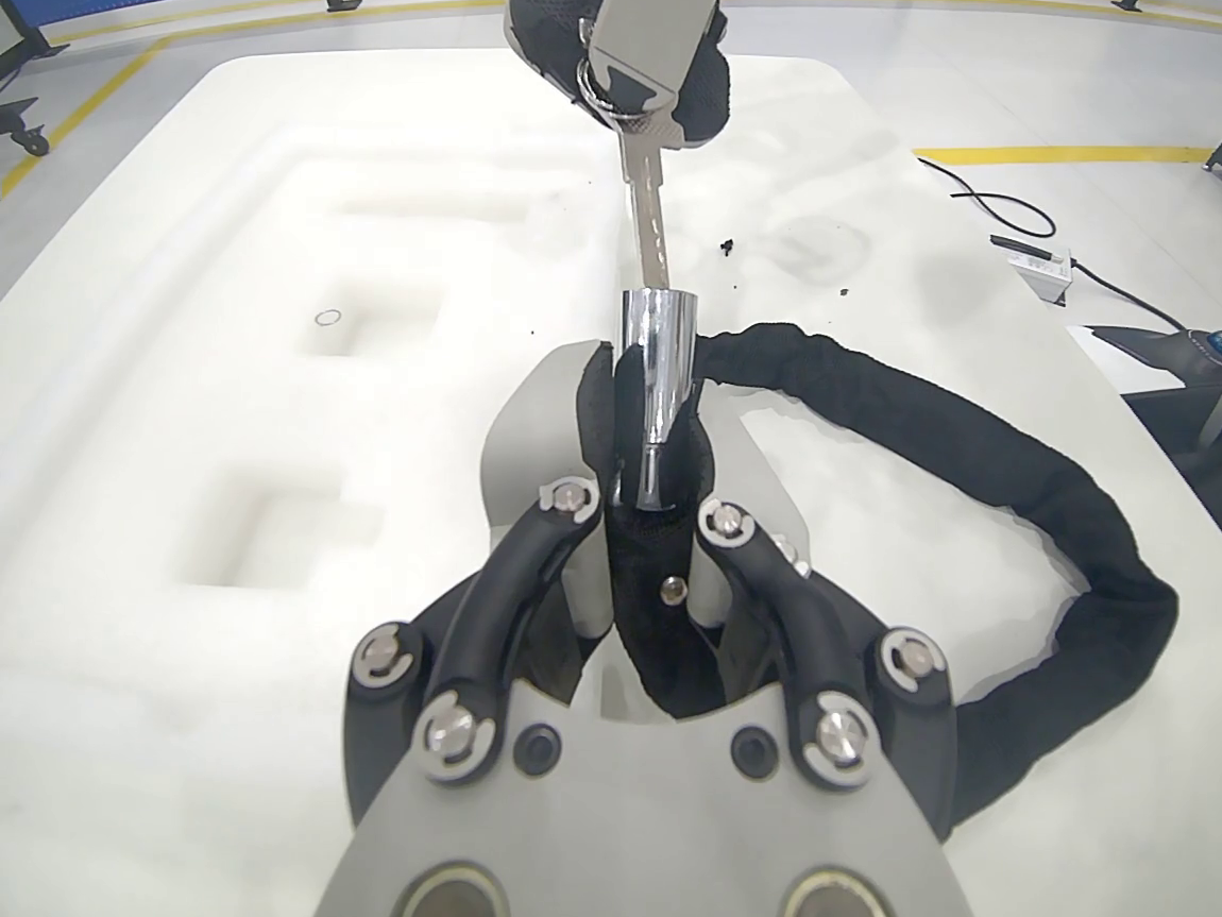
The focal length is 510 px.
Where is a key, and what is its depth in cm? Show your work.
Pixel: (640, 151)
Edges: (638, 133), (656, 287)
Size in the image = sqrt((656 - 638)^2 + (287 - 133)^2) = 155 px
Real size: about 3.6 cm
Distance = focal length * real size / size in the image = 510 * 3.6 / 155 = 11.8 cm
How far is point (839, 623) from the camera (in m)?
0.075
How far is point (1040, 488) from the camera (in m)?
0.198
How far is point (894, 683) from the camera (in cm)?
6.8
